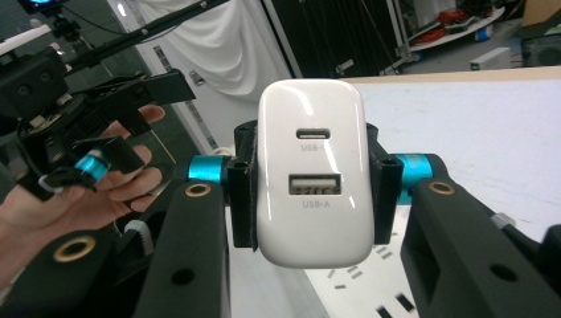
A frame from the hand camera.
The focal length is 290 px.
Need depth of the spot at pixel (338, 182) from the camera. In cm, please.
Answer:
9.2
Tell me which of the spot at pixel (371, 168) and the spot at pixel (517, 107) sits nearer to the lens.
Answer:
spot at pixel (371, 168)
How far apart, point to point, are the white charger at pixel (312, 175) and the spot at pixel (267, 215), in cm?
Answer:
1.9
